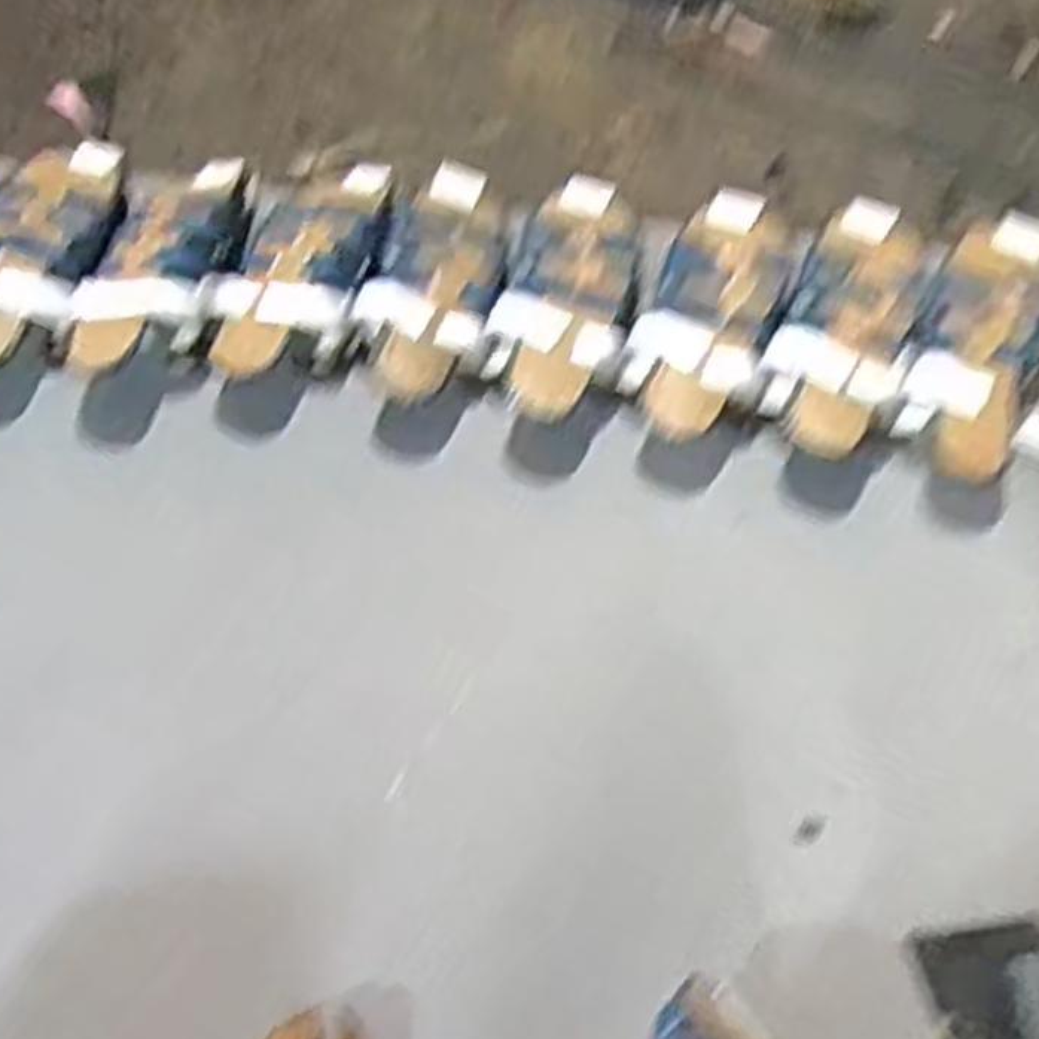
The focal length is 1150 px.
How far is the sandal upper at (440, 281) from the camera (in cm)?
87.4
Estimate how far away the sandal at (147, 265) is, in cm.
86.4
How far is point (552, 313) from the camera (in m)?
0.848
